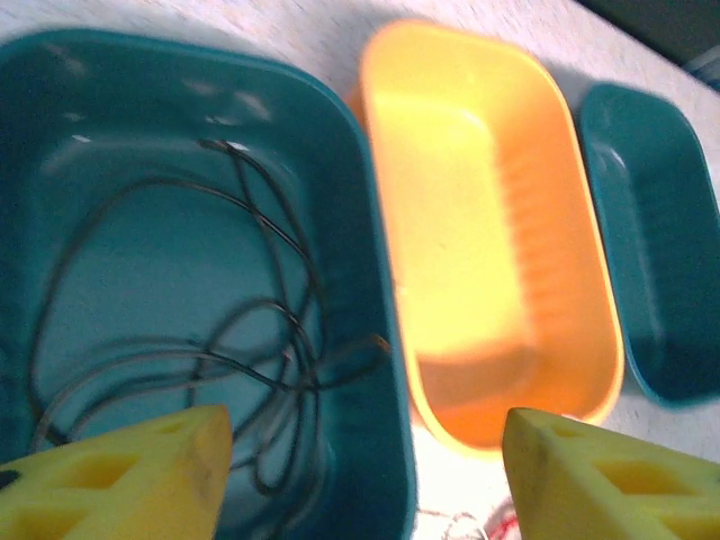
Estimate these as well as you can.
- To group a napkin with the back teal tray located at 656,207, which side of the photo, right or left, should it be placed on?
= right
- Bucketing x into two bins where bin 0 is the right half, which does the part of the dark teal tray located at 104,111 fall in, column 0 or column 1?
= column 1
